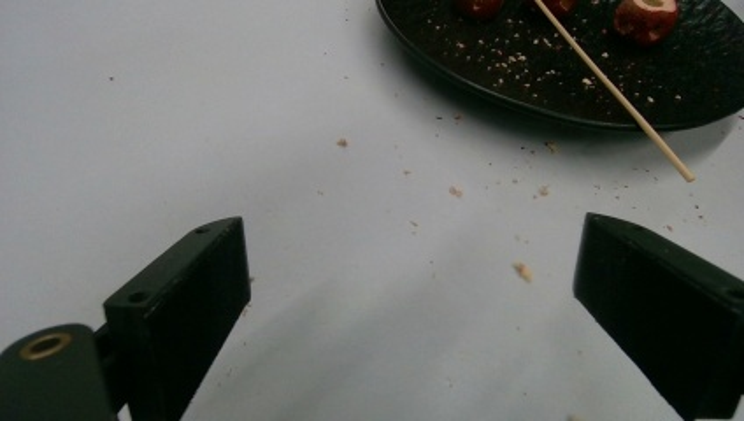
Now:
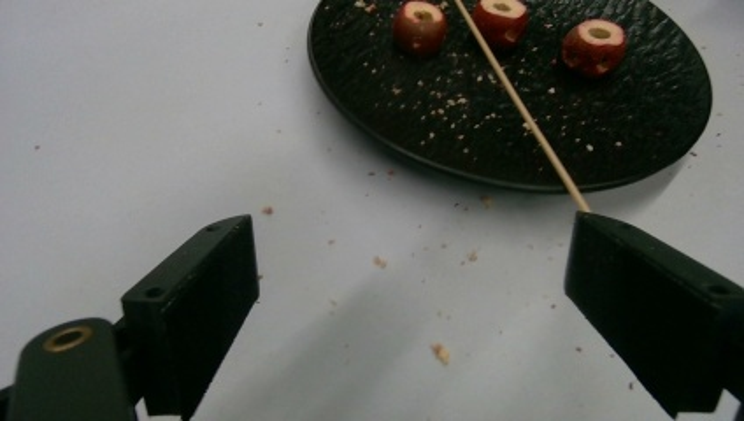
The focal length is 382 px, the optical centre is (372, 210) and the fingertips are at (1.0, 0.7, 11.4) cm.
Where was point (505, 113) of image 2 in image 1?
[563, 71]
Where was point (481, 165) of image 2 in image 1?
[552, 106]
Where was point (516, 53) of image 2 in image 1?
[567, 23]
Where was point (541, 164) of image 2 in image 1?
[608, 109]
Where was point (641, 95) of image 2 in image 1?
[692, 60]
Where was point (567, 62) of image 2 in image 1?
[620, 30]
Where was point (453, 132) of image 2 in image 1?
[519, 82]
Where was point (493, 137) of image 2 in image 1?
[557, 88]
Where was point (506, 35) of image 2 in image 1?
[560, 4]
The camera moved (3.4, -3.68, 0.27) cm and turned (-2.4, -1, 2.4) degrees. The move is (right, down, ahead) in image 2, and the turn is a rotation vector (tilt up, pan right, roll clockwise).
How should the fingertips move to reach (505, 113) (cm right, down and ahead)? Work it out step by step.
Match in image 1: (563, 71)
Lens distortion: small
Without the rotation = (563, 71) rotated by (2.4, 1, -2.4) degrees = (568, 43)
Parallax in y = 43 - 113 = -70 px
Pixels from centre = 43 - 210 = -167 px
Depth = (focal length × move down - pixels from centre × move ahead) / parallax = (382 × (-3.68) - (-167) × 0.27) / (-70) = (-1405.76 - (-45.09)) / (-70) = -1360.67 / (-70) = 19.4 cm
Right of the camera = (x - centre x) × depth / focal length = (505 - 372) × 19.4 / 382 = 6.8 cm
Down from the camera = (y - centre y) × depth / focal length = (113 - 210) × 19.4 / 382 = -4.9 cm
Offset = (right, down, depth) - fingertips = (6.8, -4.9, 19.4) - (1.0, 0.7, 11.4) = (5.8, -5.6, 8.0) cm
Is that point where the fingertips would close? no
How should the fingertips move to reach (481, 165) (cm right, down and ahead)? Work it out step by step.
Match in image 1: (552, 106)
Lens distortion: small
Without the rotation = (552, 106) rotated by (2.4, 1, -2.4) degrees = (558, 80)
Parallax in y = 80 - 165 = -85 px
Pixels from centre = 80 - 210 = -130 px
Depth = (focal length × move down - pixels from centre × move ahead) / parallax = (382 × (-3.68) - (-130) × 0.27) / (-85) = (-1405.76 - (-35.1)) / (-85) = -1370.66 / (-85) = 16.1 cm
Right of the camera = (x - centre x) × depth / focal length = (481 - 372) × 16.1 / 382 = 4.6 cm
Down from the camera = (y - centre y) × depth / focal length = (165 - 210) × 16.1 / 382 = -1.9 cm
Offset = (right, down, depth) - fingertips = (4.6, -1.9, 16.1) - (1.0, 0.7, 11.4) = (3.6, -2.6, 4.7) cm
Is that point where the fingertips would close? no
